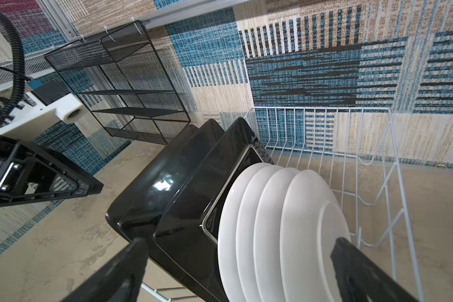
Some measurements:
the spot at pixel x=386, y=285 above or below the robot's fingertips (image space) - below
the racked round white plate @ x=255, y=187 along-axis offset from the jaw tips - 0.14 m
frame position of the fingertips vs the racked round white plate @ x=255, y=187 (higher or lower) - lower
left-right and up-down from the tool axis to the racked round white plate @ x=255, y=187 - 0.02 m right, then 0.07 m down
